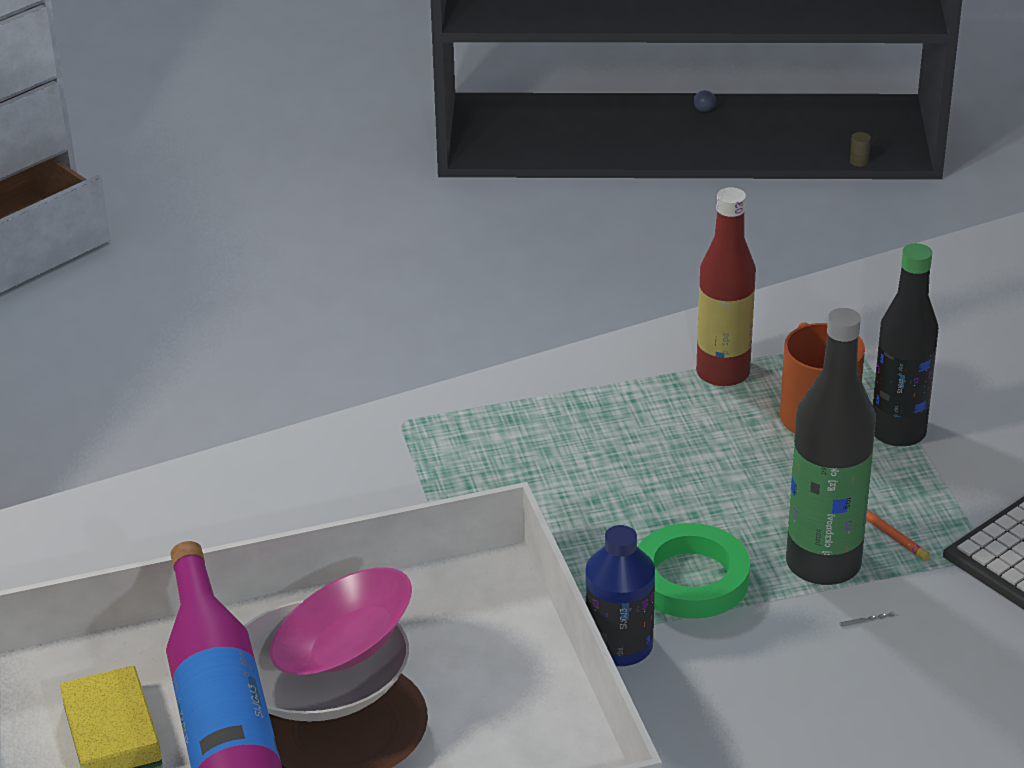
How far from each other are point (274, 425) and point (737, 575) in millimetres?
1421

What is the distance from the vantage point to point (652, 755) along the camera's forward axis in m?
2.063

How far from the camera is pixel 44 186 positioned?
160.50 inches

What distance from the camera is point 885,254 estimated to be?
9.191 ft

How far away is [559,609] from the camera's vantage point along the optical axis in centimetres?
230.1

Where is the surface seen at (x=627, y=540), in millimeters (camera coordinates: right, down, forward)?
(107, 146, 2194)

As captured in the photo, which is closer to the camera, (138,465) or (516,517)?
(516,517)

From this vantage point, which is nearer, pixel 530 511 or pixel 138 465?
pixel 530 511

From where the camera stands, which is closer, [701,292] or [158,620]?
[158,620]

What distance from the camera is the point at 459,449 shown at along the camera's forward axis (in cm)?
252.3

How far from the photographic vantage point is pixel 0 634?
2.269 meters

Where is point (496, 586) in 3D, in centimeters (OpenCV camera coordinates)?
(-1.5, 20.1, 234.6)

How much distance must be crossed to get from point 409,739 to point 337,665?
101mm

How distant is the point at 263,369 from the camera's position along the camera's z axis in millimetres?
3724

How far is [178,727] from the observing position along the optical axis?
7.215 feet

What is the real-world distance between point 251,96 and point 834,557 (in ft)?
7.650

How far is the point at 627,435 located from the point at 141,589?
1.846ft
